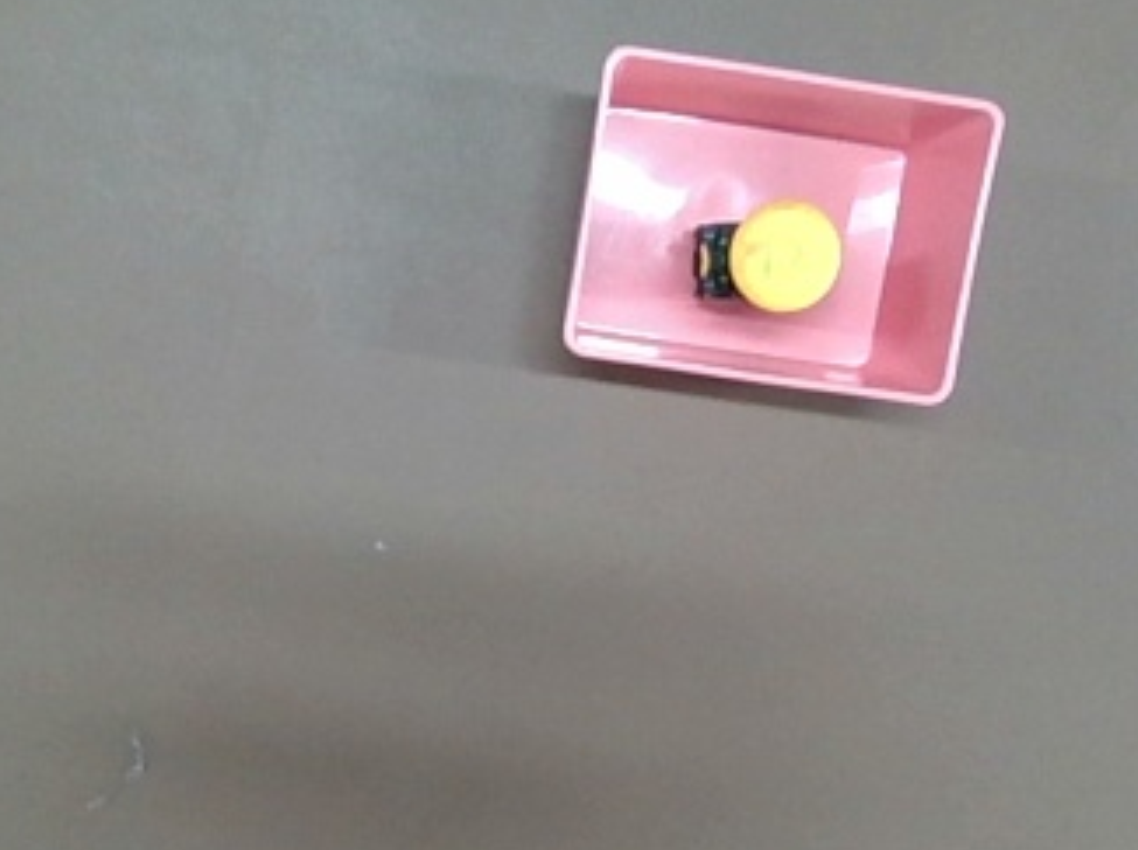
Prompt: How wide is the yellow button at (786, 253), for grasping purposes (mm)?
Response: Approximately 37 mm

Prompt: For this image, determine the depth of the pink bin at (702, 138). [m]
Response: Approximately 0.546 m

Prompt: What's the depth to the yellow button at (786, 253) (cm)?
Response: Approximately 45.5 cm

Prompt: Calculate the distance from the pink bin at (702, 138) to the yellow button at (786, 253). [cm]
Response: Approximately 11.3 cm

